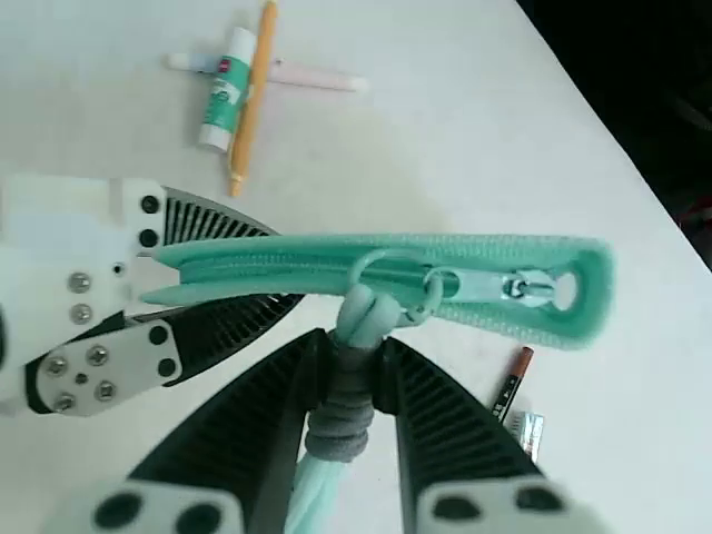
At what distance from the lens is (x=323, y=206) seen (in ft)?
1.147

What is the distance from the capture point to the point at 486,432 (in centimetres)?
9.7

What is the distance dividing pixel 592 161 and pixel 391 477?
0.966 ft

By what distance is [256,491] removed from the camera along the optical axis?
0.270ft

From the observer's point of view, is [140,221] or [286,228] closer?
[140,221]

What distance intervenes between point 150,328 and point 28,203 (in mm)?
59

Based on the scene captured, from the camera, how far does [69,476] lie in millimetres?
279

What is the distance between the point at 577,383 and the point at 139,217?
0.332 metres

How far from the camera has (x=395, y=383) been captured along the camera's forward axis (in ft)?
0.390

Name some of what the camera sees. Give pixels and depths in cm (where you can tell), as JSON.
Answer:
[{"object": "grey bead", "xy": [339, 428], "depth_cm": 14.1}, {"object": "teal cord", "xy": [363, 316]}, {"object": "zip slider", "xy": [522, 289], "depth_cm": 15.2}, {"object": "orange pencil", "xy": [253, 100], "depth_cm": 34.1}, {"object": "pink pen", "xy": [317, 76], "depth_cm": 36.2}, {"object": "white tube", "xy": [224, 100], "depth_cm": 32.1}]

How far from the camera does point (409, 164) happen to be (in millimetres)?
373

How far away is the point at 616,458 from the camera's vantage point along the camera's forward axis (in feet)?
1.247

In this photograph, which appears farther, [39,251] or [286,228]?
[286,228]

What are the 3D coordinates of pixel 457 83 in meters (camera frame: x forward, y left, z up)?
(0.395, -0.071, 0.144)

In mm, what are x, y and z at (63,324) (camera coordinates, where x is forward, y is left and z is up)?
(156, 94, -18)

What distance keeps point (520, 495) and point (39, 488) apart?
294 millimetres

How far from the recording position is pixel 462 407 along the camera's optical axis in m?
0.106
